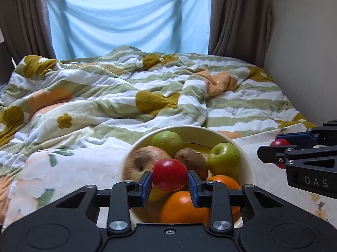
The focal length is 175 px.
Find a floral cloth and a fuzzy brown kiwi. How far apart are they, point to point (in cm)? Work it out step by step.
Floral cloth: pixel (76, 166), depth ≈ 26.8 cm
Fuzzy brown kiwi: pixel (191, 162), depth ≈ 20.9 cm
Gap across the image ≈ 19.0 cm
Depth gap = 26.8 - 20.9 = 5.9 cm
Distance = √(gap across the image² + depth gap²) = √(19.0² + 5.9²) = 19.9 cm
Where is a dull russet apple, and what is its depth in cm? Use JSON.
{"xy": [144, 162], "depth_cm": 20.3}
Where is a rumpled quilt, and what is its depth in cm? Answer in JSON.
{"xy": [122, 89], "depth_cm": 67.8}
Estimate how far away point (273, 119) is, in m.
0.61
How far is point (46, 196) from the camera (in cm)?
22.1
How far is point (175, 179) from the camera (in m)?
0.13
